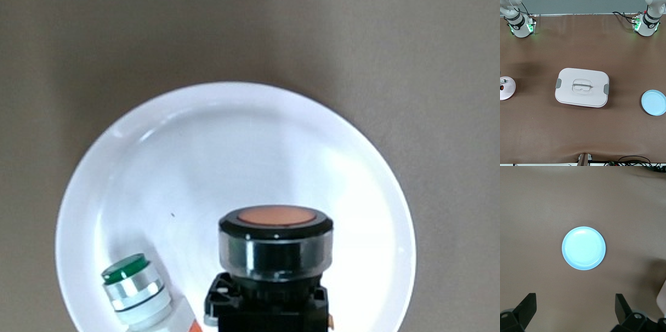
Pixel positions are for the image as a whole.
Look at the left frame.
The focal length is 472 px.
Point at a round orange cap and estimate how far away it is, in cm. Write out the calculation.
Position in the image: (276, 220)
Endpoints: (238, 215), (314, 215)
Span in the image = 314 - 238 = 76 px
True span ~ 2.4 cm
Depth = focal length * true span / span in the image = 472 * 2.4 / 76 = 14.9 cm
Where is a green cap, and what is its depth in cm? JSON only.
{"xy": [125, 268], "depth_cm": 23.3}
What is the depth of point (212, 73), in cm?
23.7
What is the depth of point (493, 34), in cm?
23.6
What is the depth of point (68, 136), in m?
0.243
